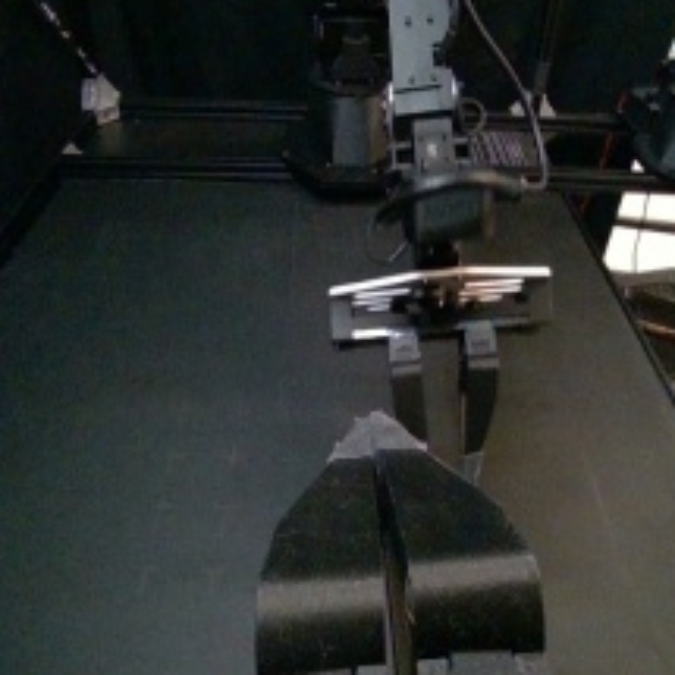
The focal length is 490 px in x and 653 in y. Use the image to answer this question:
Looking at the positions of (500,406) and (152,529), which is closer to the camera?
(152,529)

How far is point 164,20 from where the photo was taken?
815 millimetres

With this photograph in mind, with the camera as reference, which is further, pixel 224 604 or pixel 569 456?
pixel 569 456

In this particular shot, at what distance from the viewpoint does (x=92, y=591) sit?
35.2 cm

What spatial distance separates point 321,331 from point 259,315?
0.071 metres

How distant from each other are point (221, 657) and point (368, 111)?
542mm

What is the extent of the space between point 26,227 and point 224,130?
31.6cm

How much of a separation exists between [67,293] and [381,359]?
13.90 inches

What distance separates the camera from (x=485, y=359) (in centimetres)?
31.4

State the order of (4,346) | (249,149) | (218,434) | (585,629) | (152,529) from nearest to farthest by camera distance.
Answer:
1. (585,629)
2. (152,529)
3. (218,434)
4. (4,346)
5. (249,149)

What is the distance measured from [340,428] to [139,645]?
0.203 meters

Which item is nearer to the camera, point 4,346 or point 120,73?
point 4,346

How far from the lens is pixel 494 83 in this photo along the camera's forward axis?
2.791 feet

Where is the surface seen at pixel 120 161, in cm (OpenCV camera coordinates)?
(-31.0, -18.8, 72.2)

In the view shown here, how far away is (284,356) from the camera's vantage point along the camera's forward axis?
501 millimetres

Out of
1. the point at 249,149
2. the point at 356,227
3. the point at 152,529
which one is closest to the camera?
the point at 152,529

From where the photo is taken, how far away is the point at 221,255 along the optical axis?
605 millimetres

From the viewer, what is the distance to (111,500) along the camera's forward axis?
0.397 meters

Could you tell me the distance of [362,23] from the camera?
0.681m

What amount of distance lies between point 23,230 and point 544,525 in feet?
2.121

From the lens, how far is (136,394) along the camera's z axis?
46.8cm

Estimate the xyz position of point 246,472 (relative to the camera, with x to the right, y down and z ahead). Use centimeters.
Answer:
(-7.6, 8.6, 41.5)

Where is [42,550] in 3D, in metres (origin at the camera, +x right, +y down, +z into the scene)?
(-0.222, 0.120, 0.370)
